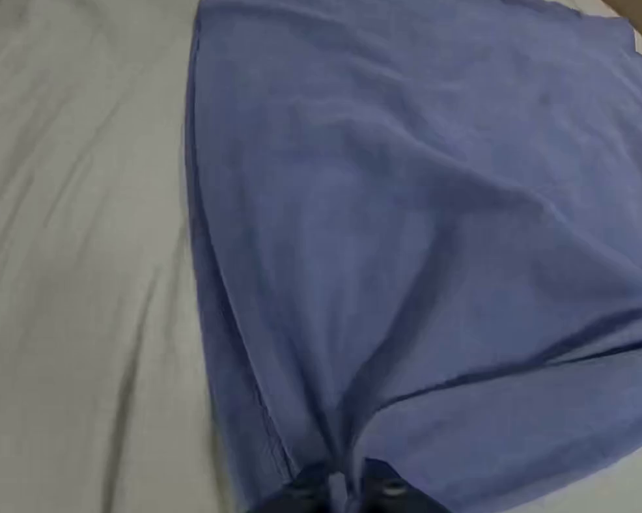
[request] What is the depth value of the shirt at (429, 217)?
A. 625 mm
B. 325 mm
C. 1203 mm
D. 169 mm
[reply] D
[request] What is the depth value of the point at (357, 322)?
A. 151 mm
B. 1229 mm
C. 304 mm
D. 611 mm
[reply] A
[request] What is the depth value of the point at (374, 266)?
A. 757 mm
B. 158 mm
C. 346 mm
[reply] B
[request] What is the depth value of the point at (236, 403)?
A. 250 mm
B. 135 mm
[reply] B
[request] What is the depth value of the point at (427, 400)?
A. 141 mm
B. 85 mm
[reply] A
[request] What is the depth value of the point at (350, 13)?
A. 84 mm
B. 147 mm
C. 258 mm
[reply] C
